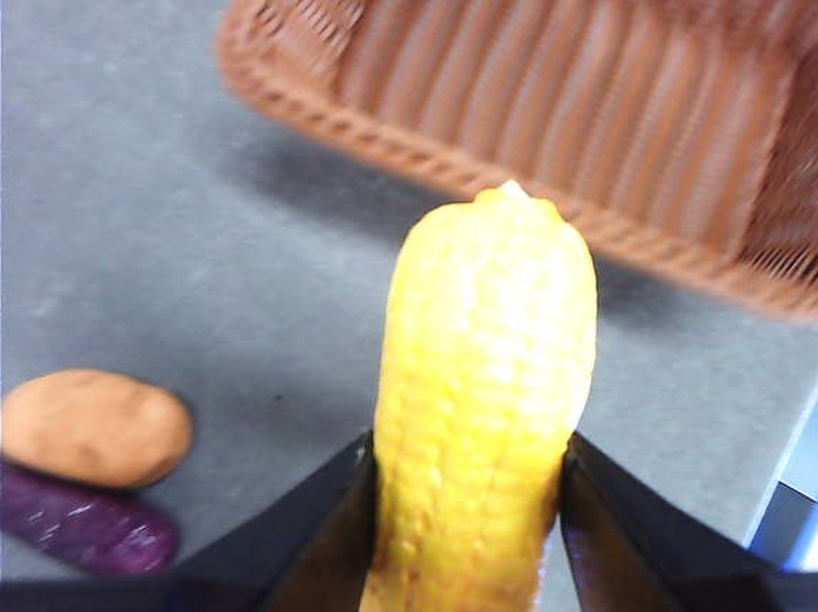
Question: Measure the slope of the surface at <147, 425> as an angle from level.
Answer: 31°

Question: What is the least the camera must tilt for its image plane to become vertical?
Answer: 60°

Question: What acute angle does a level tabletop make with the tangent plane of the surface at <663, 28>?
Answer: 24°

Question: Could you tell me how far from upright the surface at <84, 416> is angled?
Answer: 83°

